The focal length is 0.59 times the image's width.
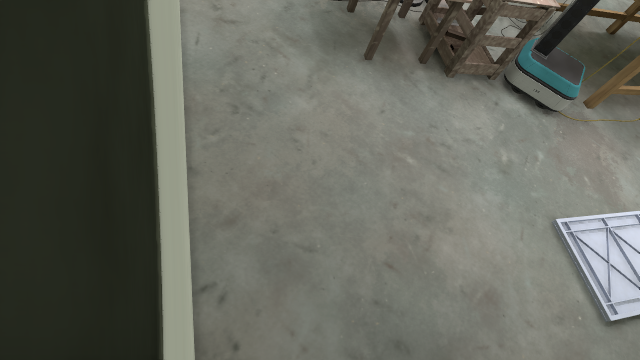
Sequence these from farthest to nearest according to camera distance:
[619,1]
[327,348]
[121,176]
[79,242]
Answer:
[619,1] → [327,348] → [121,176] → [79,242]

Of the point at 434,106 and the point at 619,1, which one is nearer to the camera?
the point at 434,106

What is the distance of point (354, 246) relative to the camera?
1.918 metres

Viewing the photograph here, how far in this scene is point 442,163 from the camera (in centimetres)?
237.8

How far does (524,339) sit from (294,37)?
2250 millimetres

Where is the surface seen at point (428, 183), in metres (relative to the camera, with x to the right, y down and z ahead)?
(0.639, 0.021, 2.263)

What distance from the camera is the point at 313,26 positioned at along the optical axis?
2753 mm

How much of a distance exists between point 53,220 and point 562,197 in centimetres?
283.7

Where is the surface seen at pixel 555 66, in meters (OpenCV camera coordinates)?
(1.726, -0.832, 2.815)

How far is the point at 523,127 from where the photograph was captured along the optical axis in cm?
278.1

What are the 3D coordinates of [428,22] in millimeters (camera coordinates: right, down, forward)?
(857, -1244, 3034)

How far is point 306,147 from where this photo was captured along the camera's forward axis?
216.5 centimetres

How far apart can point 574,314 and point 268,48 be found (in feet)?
7.741

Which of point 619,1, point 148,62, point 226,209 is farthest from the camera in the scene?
point 619,1

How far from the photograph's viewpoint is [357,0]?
288.3cm

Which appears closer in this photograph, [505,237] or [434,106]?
[505,237]

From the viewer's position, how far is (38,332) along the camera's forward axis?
265mm

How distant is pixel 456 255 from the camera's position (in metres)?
2.050

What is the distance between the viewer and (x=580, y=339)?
6.497ft

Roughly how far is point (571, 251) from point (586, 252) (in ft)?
0.406

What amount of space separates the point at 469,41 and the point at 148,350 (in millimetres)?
2597

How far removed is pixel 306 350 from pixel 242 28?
2008 millimetres

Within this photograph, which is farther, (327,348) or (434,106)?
(434,106)
